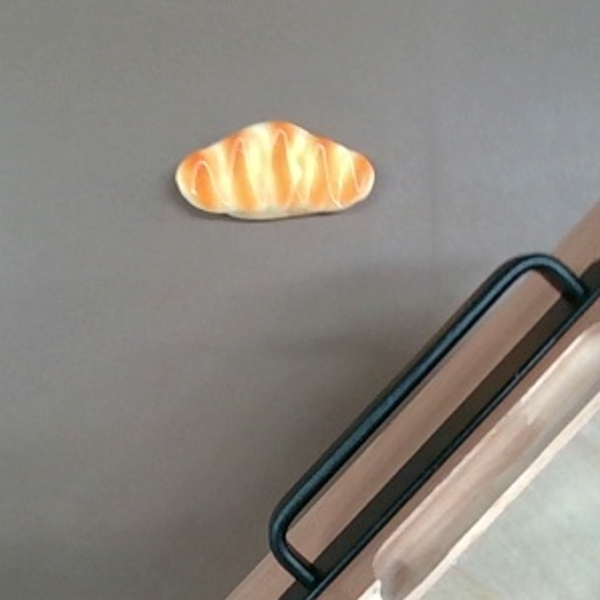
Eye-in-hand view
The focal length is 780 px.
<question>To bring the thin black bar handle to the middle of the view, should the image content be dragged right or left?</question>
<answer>Left.</answer>
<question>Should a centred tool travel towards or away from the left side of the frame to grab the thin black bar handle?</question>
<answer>Away from.</answer>
